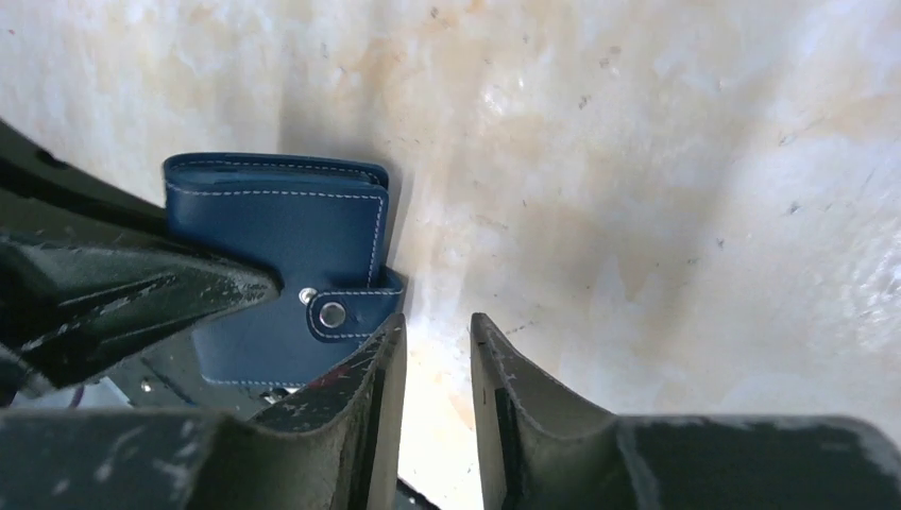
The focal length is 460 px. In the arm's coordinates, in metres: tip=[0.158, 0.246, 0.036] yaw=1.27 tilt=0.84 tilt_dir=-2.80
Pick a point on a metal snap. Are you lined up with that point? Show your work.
Metal snap: at (333, 313)
Where the gripper would land if lowered vertically: (479, 300)
Offset right in the picture ≈ -0.051 m
Offset up in the picture ≈ -0.008 m
Picture right, in the arm's axes = (cos(yaw), sin(yaw)) = (cos(1.27), sin(1.27)) = (0.296, 0.955)
Picture up, in the arm's axes = (-sin(yaw), cos(yaw)) = (-0.955, 0.296)
Move = offset right × picture right + offset up × picture up = -0.051 × (0.296, 0.955) + (-0.008) × (-0.955, 0.296) = (-0.007, -0.051) m
New position = tip + move = (0.158, 0.246) + (-0.007, -0.051) = (0.151, 0.195) m
Length of the move = √((-0.007)² + (-0.051)²) = 0.051 m
Lined up (within 0.02 m)? 0.051 ≥ 0.02, so no
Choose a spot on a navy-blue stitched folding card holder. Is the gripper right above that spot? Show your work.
Navy-blue stitched folding card holder: at (289, 211)
Where the gripper would land if lowered vertically: (479, 300)
Offset right in the picture ≈ -0.053 m
Offset up in the picture ≈ 0.033 m
Picture right, in the arm's axes = (cos(yaw), sin(yaw)) = (cos(1.27), sin(1.27)) = (0.296, 0.955)
Picture up, in the arm's axes = (-sin(yaw), cos(yaw)) = (-0.955, 0.296)
Move = offset right × picture right + offset up × picture up = -0.053 × (0.296, 0.955) + 0.033 × (-0.955, 0.296) = (-0.047, -0.041) m
New position = tip + move = (0.158, 0.246) + (-0.047, -0.041) = (0.111, 0.205) m
Length of the move = √((-0.047)² + (-0.041)²) = 0.062 m
Lined up (within 0.02 m)? 0.062 ≥ 0.02, so no
